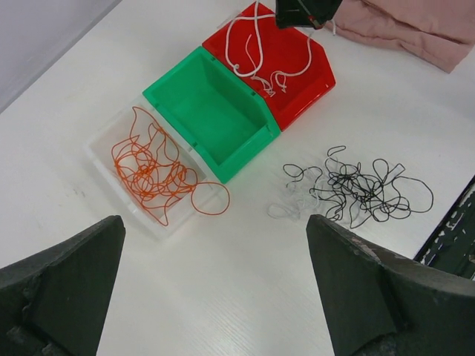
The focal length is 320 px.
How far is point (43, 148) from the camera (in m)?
0.570
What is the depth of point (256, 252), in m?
0.467
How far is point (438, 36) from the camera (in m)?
0.523
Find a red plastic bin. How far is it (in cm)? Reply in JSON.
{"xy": [284, 42], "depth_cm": 51.2}
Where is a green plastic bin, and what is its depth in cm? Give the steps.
Position in the image: (214, 110)
Endpoints: (176, 67), (255, 155)
Size in pixels = sqrt((255 - 176)^2 + (155 - 67)^2) = 118 px
True size: about 18.1 cm
Distance = focal length * true size / size in pixels = 320 * 18.1 / 118 = 49.1 cm
